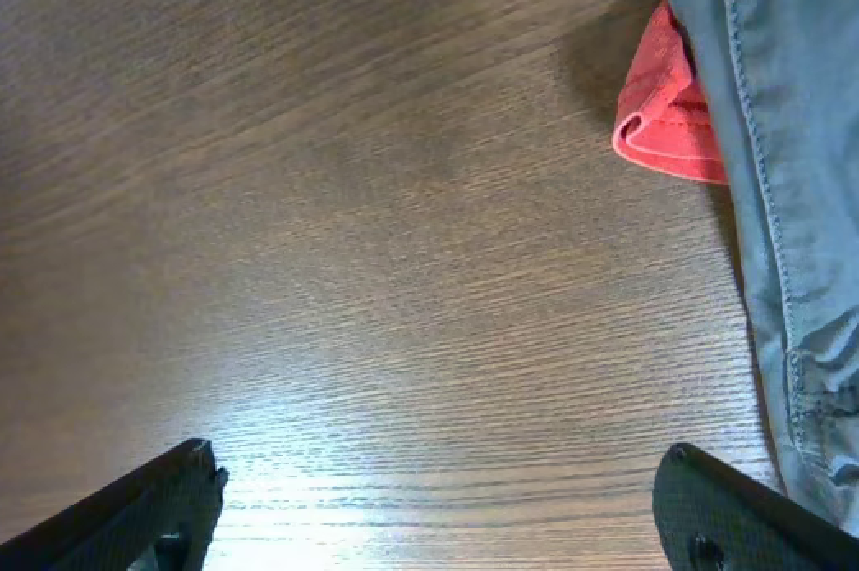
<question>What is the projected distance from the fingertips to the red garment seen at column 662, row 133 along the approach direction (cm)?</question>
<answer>8.2 centimeters.</answer>
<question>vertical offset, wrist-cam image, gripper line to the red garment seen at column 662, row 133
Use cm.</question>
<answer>Up: 4.5 centimeters.</answer>
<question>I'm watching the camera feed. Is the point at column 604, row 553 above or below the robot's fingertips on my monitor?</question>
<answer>Below.</answer>
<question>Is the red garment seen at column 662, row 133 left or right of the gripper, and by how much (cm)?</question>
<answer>Right: 6.3 centimeters.</answer>
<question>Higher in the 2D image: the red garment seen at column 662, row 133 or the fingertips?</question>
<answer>The red garment seen at column 662, row 133.</answer>
